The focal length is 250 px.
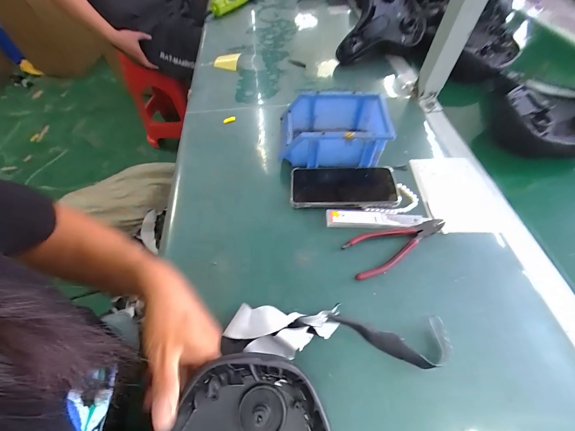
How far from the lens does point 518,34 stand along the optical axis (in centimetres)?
150.8

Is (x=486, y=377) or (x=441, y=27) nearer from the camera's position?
(x=486, y=377)

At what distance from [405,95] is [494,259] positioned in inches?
15.89

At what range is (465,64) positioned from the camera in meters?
0.594

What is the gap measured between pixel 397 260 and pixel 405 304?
56 millimetres

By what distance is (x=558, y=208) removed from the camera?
1.584 ft

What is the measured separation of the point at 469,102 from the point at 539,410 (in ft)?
2.227

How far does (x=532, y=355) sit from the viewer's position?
283 mm

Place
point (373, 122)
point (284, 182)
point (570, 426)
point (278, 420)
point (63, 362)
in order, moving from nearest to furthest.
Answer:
point (63, 362)
point (278, 420)
point (570, 426)
point (284, 182)
point (373, 122)

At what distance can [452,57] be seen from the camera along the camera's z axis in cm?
48.5

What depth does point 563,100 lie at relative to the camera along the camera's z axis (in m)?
0.493

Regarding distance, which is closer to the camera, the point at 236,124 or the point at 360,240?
the point at 360,240

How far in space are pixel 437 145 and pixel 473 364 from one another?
36.8cm

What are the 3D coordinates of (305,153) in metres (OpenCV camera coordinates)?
(0.030, -0.103, 0.417)

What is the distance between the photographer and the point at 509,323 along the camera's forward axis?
301 mm

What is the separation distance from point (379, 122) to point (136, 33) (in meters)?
1.154

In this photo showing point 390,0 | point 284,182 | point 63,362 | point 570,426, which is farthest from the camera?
point 390,0

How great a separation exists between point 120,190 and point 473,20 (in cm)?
104.0

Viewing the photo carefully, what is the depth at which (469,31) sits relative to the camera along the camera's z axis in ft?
1.480

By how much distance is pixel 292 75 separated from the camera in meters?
0.644

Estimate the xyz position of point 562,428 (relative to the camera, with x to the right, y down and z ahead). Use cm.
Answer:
(27.2, 21.2, 25.0)

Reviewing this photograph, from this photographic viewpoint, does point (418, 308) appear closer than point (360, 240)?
Yes

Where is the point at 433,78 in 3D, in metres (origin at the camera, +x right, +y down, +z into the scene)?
(0.301, -0.281, 0.517)
